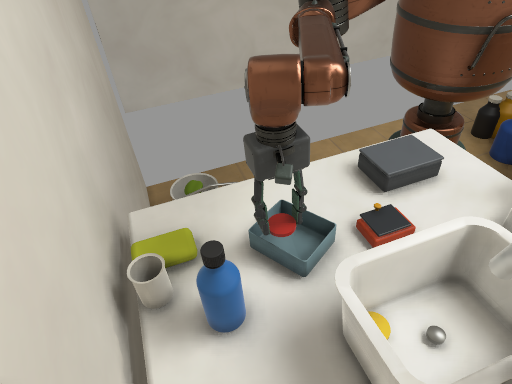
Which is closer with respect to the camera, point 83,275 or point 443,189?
point 83,275

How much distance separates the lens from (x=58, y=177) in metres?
0.513

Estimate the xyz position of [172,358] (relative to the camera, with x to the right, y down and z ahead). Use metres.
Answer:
(-0.136, 0.271, 0.576)

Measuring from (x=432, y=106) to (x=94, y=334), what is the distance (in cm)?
126.2

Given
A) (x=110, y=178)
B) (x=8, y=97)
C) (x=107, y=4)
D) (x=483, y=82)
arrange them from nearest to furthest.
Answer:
(x=8, y=97) → (x=110, y=178) → (x=483, y=82) → (x=107, y=4)

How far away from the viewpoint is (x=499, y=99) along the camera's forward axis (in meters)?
2.313

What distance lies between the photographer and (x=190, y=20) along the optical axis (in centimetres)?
287.7

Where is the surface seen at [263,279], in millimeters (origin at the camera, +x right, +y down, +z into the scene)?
(14, 169, 682)

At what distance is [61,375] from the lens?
343 mm

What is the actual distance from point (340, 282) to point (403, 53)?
0.900 meters

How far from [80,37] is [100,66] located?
16.19 inches

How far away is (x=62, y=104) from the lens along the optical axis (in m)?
0.666

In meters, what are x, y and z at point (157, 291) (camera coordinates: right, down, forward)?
(-0.173, 0.174, 0.620)

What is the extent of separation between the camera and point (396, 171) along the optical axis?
0.813m

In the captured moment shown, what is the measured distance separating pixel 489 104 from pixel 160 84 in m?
2.530

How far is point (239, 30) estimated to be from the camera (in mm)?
3059

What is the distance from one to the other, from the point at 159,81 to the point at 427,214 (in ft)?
9.159

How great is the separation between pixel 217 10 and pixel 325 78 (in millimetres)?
2818

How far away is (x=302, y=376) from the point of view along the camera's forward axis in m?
0.542

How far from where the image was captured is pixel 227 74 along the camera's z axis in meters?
3.257

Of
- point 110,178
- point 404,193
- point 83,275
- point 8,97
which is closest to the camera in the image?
point 8,97

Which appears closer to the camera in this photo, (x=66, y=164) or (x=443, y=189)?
(x=66, y=164)

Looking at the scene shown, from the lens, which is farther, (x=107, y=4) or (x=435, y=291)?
(x=107, y=4)
